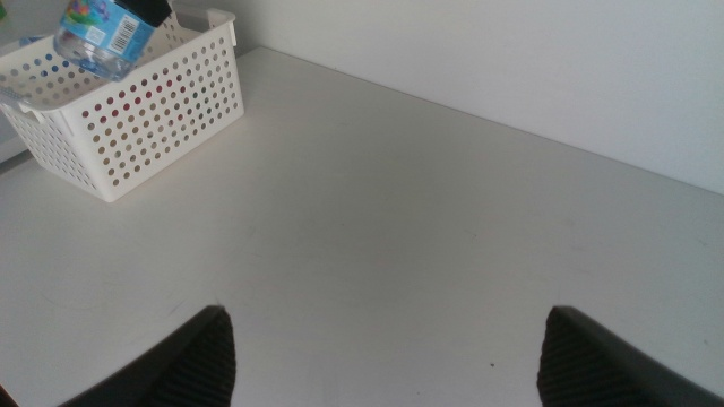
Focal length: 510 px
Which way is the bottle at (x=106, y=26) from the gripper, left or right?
left
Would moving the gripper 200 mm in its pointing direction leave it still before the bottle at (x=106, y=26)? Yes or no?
yes
